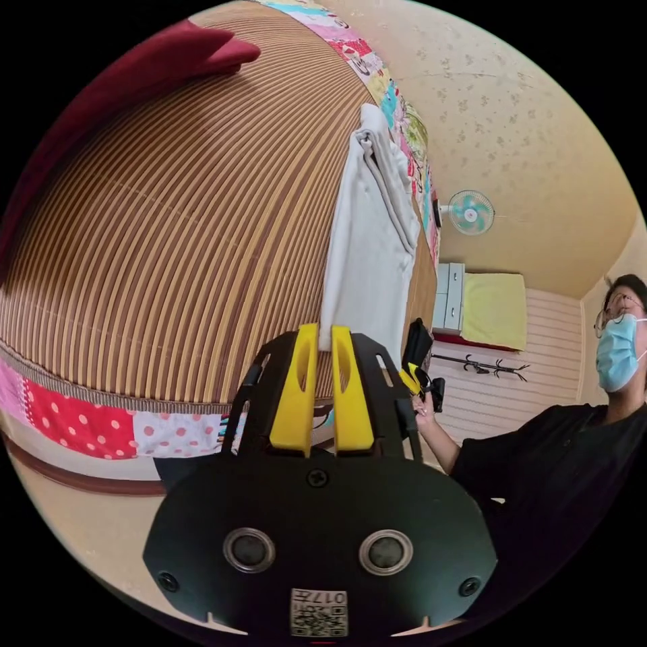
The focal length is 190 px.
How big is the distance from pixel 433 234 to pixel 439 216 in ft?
1.13

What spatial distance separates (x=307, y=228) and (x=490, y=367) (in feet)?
10.02

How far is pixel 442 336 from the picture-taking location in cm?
251.9

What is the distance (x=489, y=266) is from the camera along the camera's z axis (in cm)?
207.0

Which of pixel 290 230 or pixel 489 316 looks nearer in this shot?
pixel 290 230

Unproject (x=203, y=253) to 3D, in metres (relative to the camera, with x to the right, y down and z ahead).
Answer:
(-0.110, -0.069, 0.140)

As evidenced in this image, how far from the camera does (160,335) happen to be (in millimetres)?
118

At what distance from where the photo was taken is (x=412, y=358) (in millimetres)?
819

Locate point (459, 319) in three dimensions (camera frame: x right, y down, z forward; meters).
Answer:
(1.747, -0.148, 2.158)

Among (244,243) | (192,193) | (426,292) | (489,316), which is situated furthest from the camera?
(489,316)

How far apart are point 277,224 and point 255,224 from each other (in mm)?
30

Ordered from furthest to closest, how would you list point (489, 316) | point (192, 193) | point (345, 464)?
1. point (489, 316)
2. point (192, 193)
3. point (345, 464)

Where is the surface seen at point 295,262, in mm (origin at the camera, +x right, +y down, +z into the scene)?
(-41, -86, 229)

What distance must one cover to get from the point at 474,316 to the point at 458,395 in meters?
1.17

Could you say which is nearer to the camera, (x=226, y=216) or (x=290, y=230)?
(x=226, y=216)

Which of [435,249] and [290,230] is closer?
[290,230]

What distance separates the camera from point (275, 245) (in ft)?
0.66

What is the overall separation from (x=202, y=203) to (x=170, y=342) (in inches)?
4.91

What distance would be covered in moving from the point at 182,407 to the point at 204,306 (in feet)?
0.31

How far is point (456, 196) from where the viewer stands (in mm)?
1138

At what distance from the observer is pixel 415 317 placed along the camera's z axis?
0.89 metres

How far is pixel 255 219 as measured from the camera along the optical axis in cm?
17.4

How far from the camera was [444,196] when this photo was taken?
1386mm
